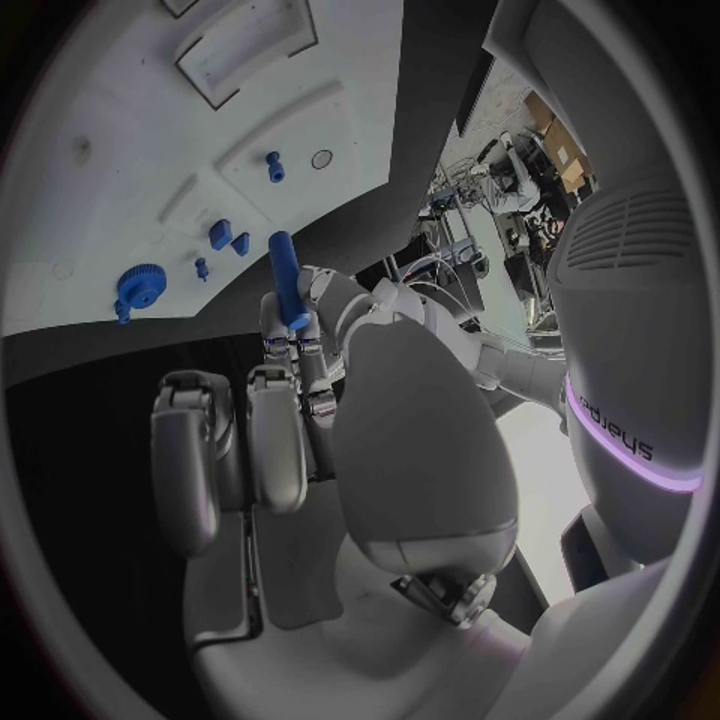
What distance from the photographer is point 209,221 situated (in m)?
0.148

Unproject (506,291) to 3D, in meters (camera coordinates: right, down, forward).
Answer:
(2.478, -0.888, 2.689)

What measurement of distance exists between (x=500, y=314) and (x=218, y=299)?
11.993 feet

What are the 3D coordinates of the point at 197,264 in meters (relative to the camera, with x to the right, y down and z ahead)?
(-0.178, -0.086, 0.175)

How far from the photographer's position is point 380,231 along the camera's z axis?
421 mm

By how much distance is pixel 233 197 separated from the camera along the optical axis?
14.4 cm

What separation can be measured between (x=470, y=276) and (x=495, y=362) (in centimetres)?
125.5

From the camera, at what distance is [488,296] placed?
2.795m

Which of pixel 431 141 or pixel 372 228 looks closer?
pixel 431 141

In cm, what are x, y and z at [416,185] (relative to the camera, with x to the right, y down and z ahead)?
(10.6, -24.2, 29.1)

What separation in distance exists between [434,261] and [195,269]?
4.731 ft

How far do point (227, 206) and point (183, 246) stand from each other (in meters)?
0.065

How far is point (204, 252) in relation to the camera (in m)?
0.185

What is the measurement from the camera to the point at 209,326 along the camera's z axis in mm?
390

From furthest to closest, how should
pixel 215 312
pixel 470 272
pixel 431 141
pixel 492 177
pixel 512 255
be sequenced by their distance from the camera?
pixel 512 255 → pixel 492 177 → pixel 470 272 → pixel 215 312 → pixel 431 141

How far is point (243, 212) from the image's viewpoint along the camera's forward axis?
0.169 m

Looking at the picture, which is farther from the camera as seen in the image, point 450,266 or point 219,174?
point 450,266

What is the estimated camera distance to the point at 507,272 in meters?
2.579

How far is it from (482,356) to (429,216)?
1.257 meters

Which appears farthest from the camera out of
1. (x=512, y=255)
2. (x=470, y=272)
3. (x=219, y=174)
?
(x=512, y=255)

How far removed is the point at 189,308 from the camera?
0.268 metres

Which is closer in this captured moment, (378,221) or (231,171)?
(231,171)

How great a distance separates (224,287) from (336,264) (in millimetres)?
282
